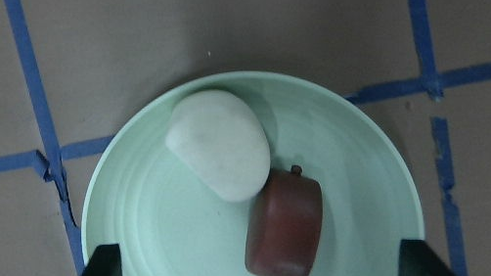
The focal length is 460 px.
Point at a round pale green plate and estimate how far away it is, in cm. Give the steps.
Position in the image: (181, 236)
Edge pixels: (86, 198), (418, 198)
Size in pixels = 418 - 86 = 332 px
True size ≈ 18.9 cm
Depth = focal length * true size / size in pixels = 460 * 18.9 / 332 = 26.2 cm
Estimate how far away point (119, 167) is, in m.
0.269
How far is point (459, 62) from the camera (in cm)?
27.1
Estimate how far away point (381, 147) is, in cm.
25.6
